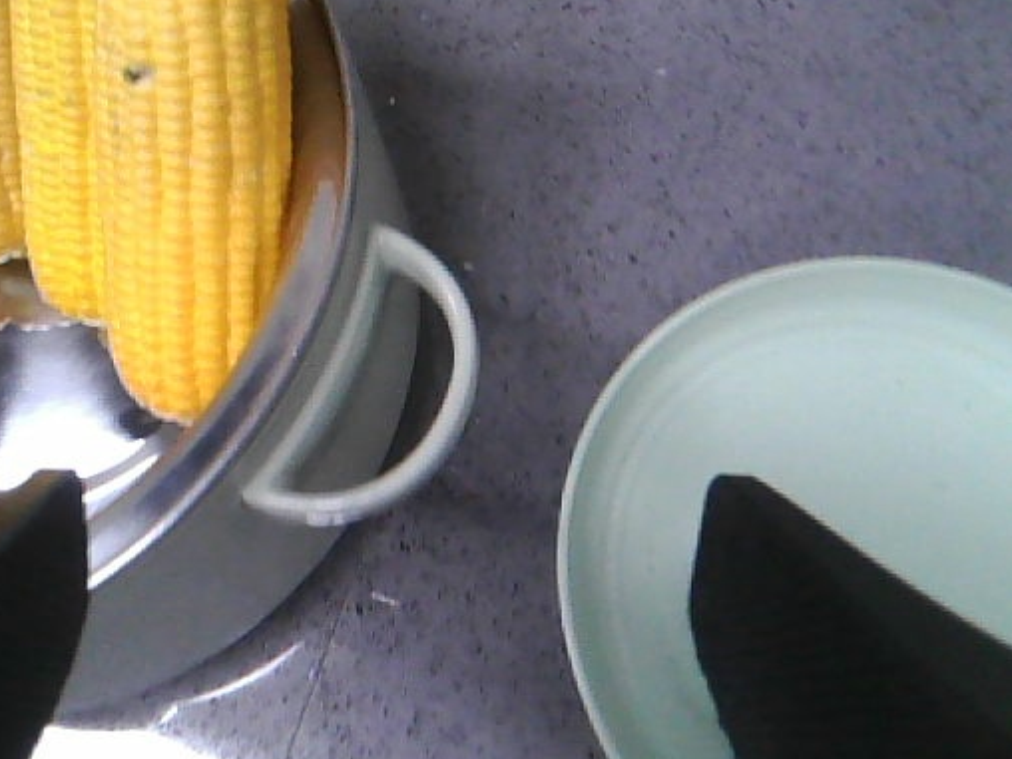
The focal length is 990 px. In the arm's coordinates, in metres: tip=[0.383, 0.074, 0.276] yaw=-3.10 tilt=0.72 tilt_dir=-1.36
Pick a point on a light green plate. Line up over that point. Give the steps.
Light green plate: at (867, 387)
Going straight down, the gripper lands at: (481, 612)
Offset right in the picture ≈ 0.124 m
Offset up in the picture ≈ 0.070 m
Picture right, in the arm's axes = (cos(yaw), sin(yaw)) = (cos(-3.10), sin(-3.10)) = (-0.999, -0.042)
Picture up, in the arm's axes = (-sin(yaw), cos(yaw)) = (0.042, -0.999)
Move = offset right * picture right + offset up * picture up = 0.124 * (-0.999, -0.042) + 0.070 * (0.042, -0.999) = (-0.121, -0.075) m
Goal = tip + move = (0.383, 0.074) + (-0.121, -0.075) = (0.262, -0.001) m
Length of the move = sqrt((-0.121)^2 + (-0.075)^2) = 0.142 m
Already lined up (within 0.02 m)? 0.142 >= 0.02, so no
